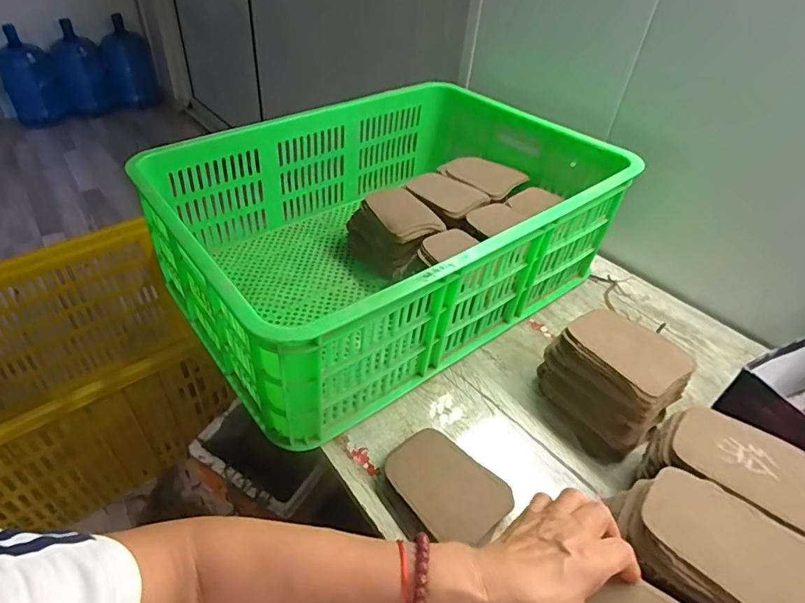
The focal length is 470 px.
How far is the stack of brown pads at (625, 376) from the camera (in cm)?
56.0
